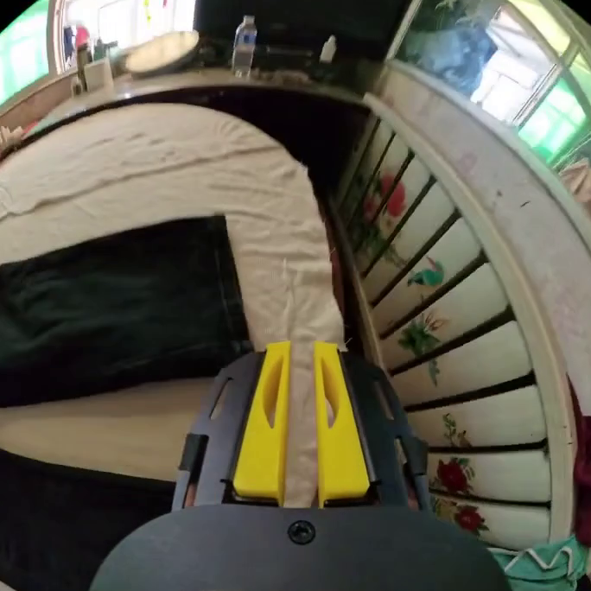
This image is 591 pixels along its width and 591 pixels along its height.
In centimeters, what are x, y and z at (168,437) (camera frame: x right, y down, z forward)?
(-13.6, 14.2, 20.4)

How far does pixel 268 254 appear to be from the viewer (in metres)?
0.346

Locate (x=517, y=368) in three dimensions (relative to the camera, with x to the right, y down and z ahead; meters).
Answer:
(0.448, 0.119, 0.347)

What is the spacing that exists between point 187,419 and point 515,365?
0.578m

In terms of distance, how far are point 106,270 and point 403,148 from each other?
85.6 centimetres

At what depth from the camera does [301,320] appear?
30.2 centimetres

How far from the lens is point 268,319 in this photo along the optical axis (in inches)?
11.62

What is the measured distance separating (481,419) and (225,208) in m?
0.680

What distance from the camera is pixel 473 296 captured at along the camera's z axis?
1.574ft

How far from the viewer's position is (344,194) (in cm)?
112.2

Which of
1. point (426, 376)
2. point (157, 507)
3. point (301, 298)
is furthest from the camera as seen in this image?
point (426, 376)

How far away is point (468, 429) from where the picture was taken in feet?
1.428

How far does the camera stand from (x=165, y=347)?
23.5cm

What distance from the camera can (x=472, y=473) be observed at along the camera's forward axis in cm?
38.5

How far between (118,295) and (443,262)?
0.688 meters

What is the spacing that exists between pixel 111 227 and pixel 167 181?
13.3 centimetres

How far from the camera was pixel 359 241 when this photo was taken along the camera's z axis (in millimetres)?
1020

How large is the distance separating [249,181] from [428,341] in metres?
0.600

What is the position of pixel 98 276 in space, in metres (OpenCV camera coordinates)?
(-0.253, -0.037, 0.257)

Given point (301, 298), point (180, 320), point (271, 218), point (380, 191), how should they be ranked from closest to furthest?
point (180, 320) < point (301, 298) < point (271, 218) < point (380, 191)

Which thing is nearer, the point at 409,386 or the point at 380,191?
the point at 409,386

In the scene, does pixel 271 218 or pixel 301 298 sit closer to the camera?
pixel 301 298
